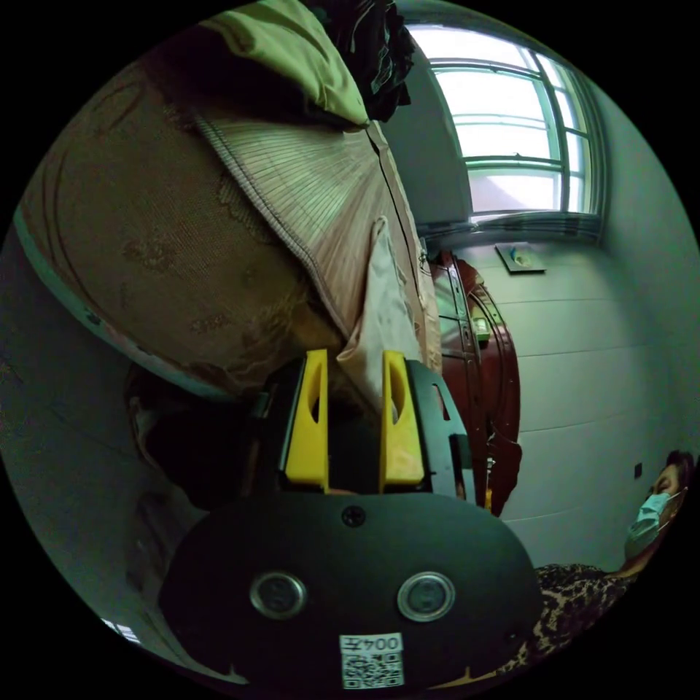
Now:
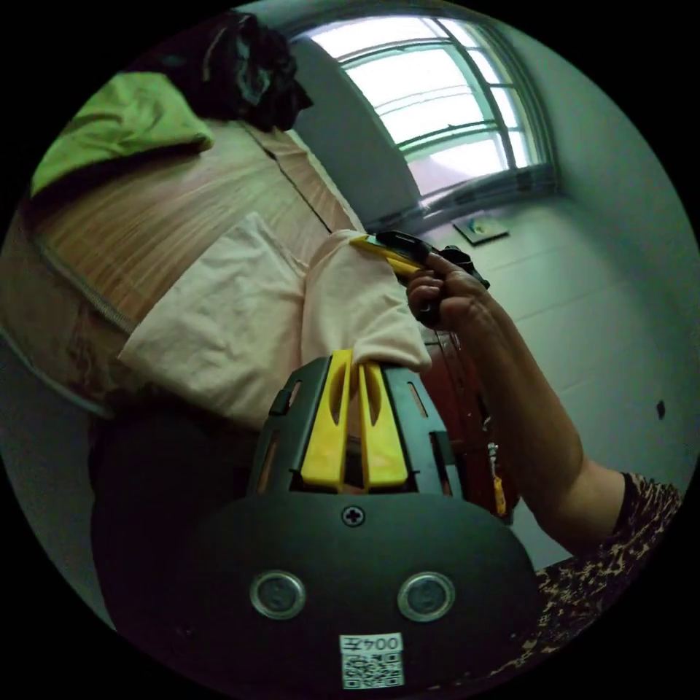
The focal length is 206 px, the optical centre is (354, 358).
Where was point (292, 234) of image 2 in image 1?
[395, 247]
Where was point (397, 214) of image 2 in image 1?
[446, 224]
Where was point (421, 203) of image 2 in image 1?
[471, 220]
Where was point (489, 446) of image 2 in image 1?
[488, 460]
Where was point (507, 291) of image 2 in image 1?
[532, 325]
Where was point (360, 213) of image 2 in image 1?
[415, 213]
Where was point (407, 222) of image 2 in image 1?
[454, 233]
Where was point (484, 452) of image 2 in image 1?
[483, 464]
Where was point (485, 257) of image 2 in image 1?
[519, 287]
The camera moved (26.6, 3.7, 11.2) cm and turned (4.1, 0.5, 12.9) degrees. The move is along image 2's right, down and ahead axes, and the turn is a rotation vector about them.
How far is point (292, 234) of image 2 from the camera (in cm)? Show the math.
Same point in image 1: (395, 247)
Lens distortion: too large to triangulate
Depth by eye ≈ 61.4 cm
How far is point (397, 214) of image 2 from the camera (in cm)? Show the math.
Same point in image 1: (446, 224)
Lens distortion: too large to triangulate
Depth by eye ≈ 259.6 cm
